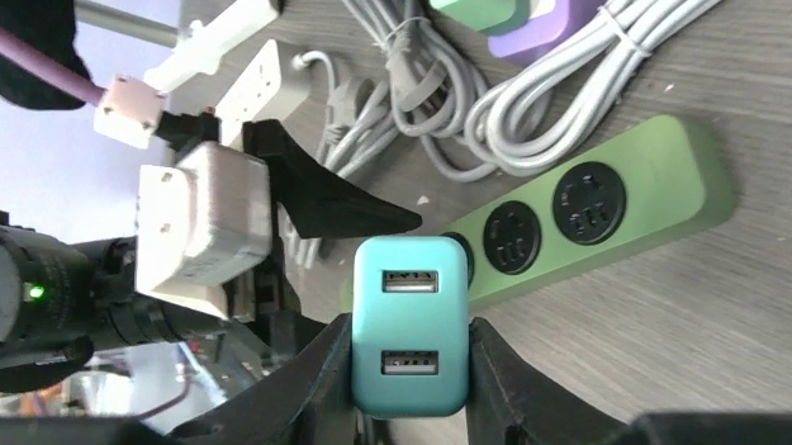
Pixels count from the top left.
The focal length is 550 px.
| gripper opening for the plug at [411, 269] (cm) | 2.4 |
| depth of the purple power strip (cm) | 24.8 |
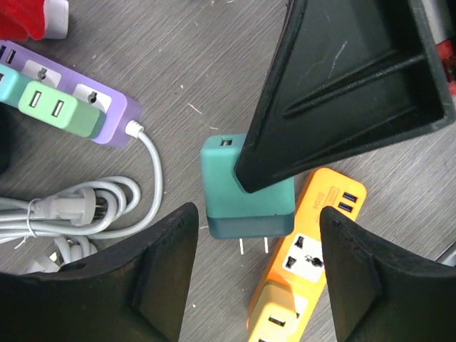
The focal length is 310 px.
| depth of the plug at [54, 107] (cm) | 22.0 |
